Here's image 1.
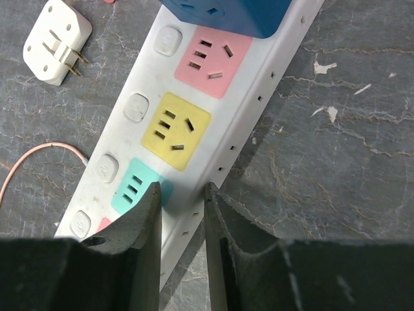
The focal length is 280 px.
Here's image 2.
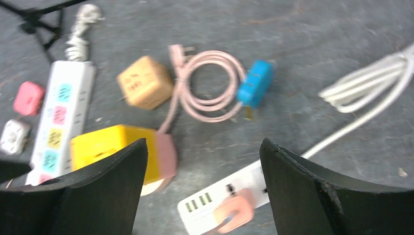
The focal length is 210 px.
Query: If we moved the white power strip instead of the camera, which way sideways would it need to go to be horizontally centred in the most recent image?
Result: right
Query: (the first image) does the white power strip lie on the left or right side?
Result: left
